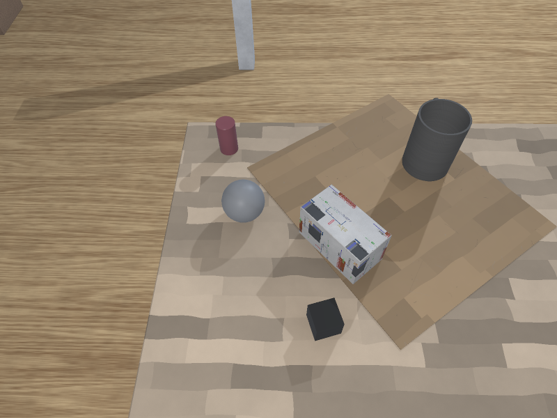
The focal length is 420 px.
camera to the box near <343, 233> distance pls
No need to be exact. Use a full sentence. Answer: The distance between the camera and the box near <343, 233> comes out to 561 millimeters.
What's the distance from my viewpoint to the cylinder near <227, 135>? No need to be exact. Use a full sentence. Answer: The distance between the camera and the cylinder near <227, 135> comes out to 699 millimeters.
What's the length of the vector from the cylinder near <227, 135> to the mug near <432, 145>? No need to be exact. Use a full sentence. Answer: The mug near <432, 145> lies at a distance from the cylinder near <227, 135> of about 330 millimeters.
Roughly how far is the block near <324, 319> from the box near <343, 233> in the actual scene? No need to be exact. Use a full sentence. Answer: The block near <324, 319> and the box near <343, 233> sit about 116 millimeters from each other.
